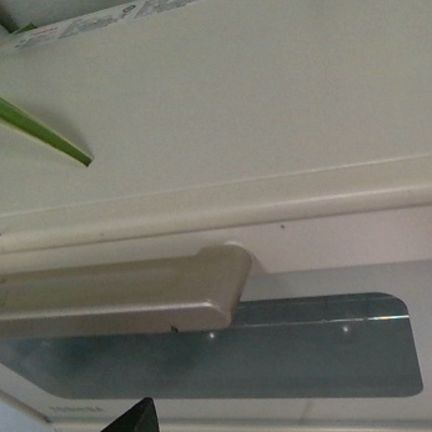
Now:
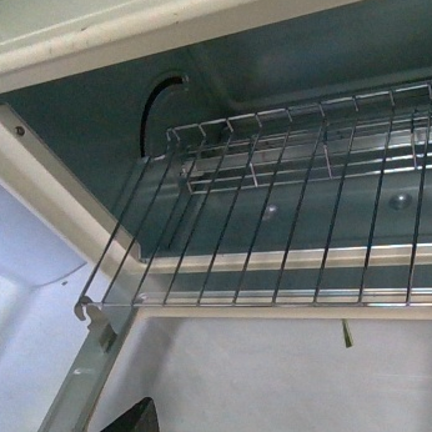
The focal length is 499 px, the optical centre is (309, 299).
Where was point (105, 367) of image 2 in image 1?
out of view
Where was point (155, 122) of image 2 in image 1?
hidden
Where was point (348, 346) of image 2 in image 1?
out of view
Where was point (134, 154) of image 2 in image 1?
hidden
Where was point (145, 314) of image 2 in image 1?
out of view
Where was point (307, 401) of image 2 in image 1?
out of view
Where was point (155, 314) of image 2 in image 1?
out of view
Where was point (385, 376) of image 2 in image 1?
out of view
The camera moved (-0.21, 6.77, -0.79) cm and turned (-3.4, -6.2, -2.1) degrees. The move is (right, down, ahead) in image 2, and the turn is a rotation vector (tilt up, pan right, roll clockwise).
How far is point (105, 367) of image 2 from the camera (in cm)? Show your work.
Match in image 1: out of view, so can't triangulate
Estimated depth ≈ 30.6 cm
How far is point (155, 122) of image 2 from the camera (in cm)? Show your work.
Match in image 1: hidden, so can't triangulate
Estimated depth ≈ 36.5 cm
